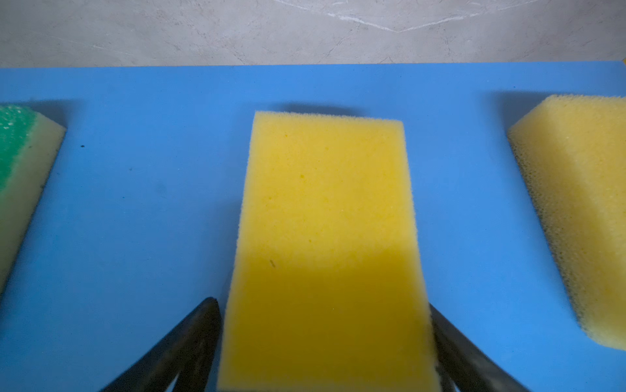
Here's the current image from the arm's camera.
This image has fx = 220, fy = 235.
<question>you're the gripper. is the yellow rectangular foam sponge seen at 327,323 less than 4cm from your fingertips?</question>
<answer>yes</answer>
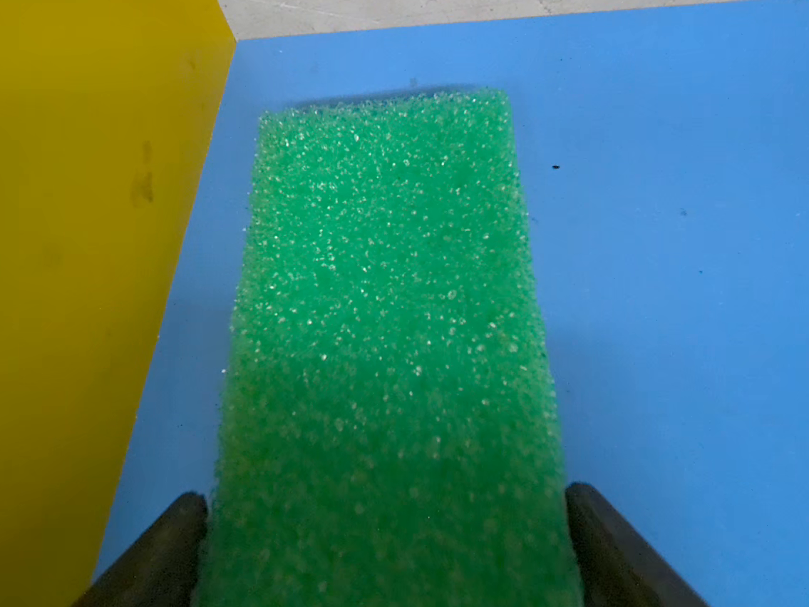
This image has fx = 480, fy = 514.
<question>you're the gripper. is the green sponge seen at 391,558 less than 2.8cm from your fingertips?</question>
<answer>yes</answer>
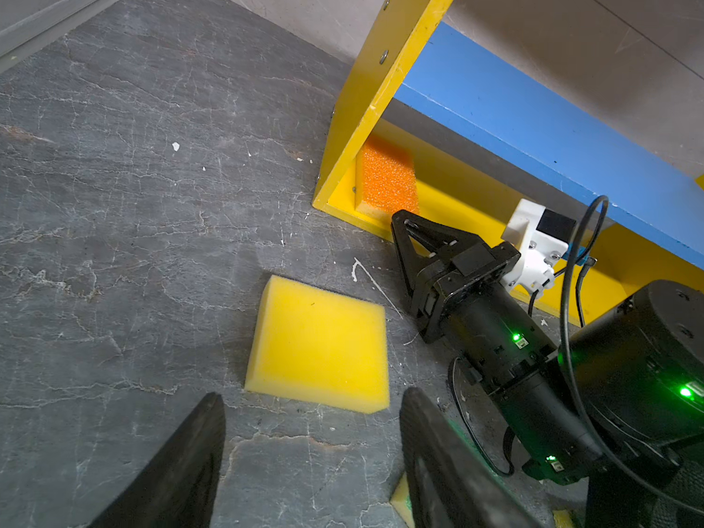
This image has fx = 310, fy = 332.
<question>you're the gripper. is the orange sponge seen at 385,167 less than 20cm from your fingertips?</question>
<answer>no</answer>
